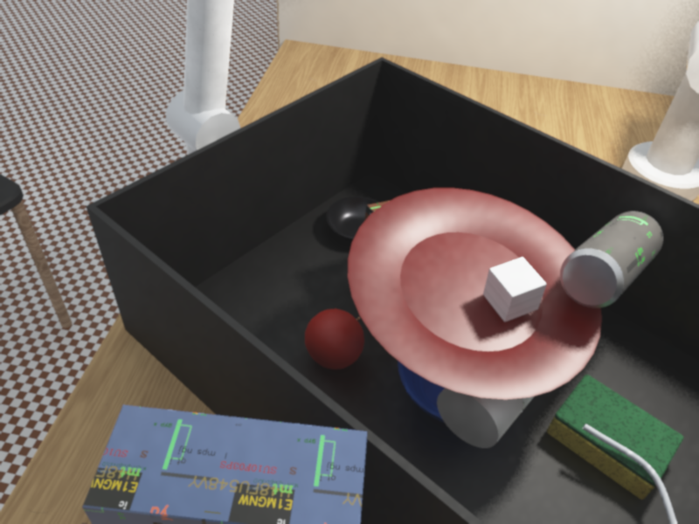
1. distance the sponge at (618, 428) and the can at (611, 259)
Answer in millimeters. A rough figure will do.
about 165 mm
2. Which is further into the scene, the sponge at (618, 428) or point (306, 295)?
point (306, 295)
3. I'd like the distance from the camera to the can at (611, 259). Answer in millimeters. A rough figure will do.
about 508 mm
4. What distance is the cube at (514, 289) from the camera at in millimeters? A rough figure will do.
about 520 mm
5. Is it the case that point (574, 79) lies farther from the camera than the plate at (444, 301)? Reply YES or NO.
YES
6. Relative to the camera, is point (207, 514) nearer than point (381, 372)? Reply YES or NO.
YES
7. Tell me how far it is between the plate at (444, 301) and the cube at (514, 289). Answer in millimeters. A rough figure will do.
about 63 mm
